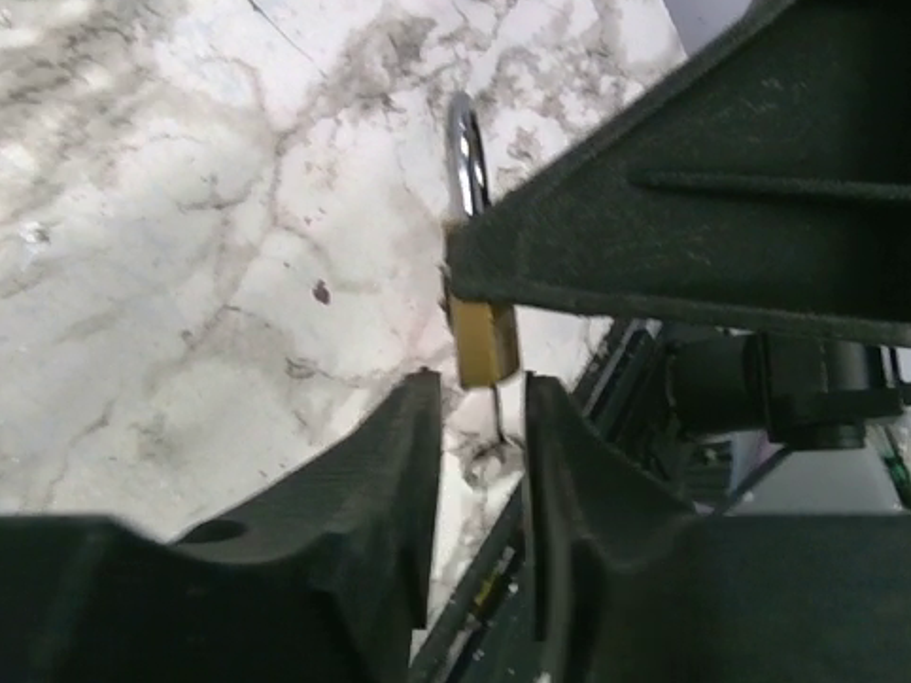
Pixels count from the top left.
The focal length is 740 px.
* **distance from fingertips to the brass padlock at [482, 328]:** 0.022 m
